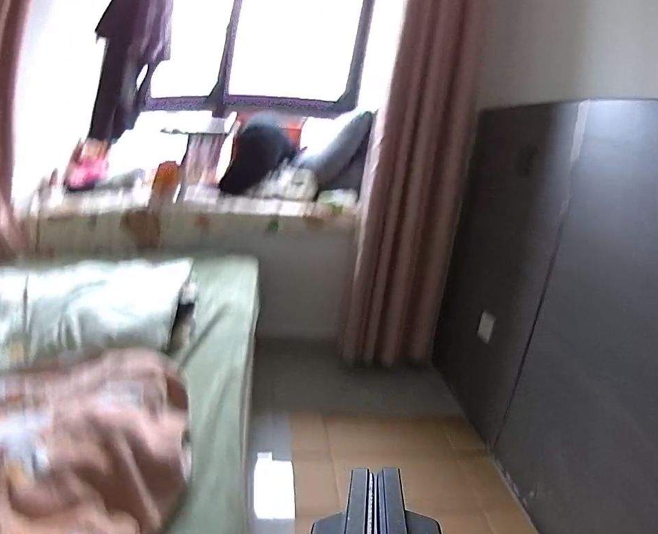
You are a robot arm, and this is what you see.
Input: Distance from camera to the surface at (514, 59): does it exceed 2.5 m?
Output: No.
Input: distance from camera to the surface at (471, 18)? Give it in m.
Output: 1.45 m.
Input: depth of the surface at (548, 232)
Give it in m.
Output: 1.14 m.
